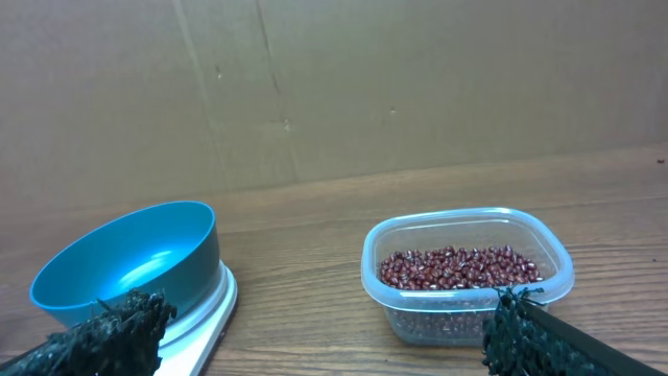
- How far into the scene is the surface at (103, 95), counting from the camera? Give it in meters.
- Its depth is about 0.640 meters.
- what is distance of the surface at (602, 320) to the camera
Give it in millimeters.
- That's 281 millimeters.
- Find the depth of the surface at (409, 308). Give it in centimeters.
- Looks like 24.9 centimeters.
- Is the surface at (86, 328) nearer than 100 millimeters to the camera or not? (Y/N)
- Y
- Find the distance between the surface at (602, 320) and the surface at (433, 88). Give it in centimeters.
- It comes to 39.7 centimeters.
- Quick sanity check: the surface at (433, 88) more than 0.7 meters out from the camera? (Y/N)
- N
